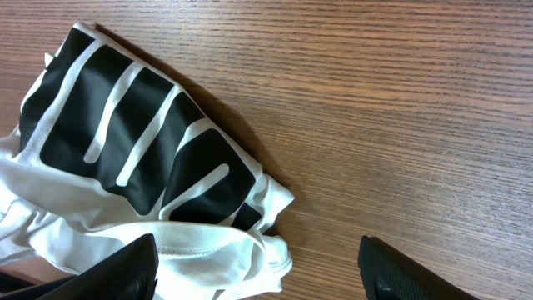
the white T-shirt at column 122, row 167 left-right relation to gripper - left
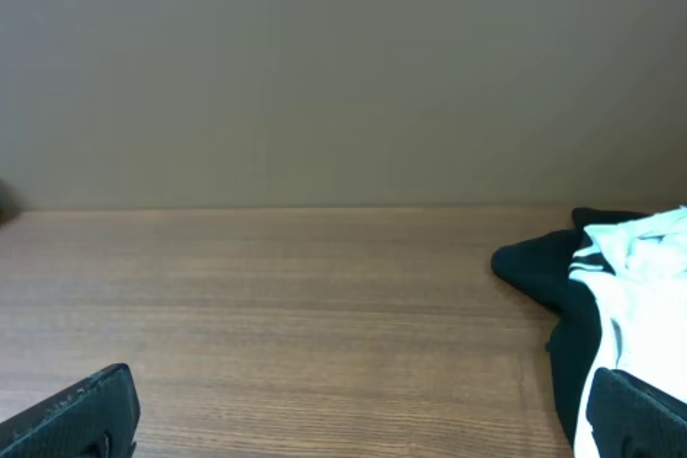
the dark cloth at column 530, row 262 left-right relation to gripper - right
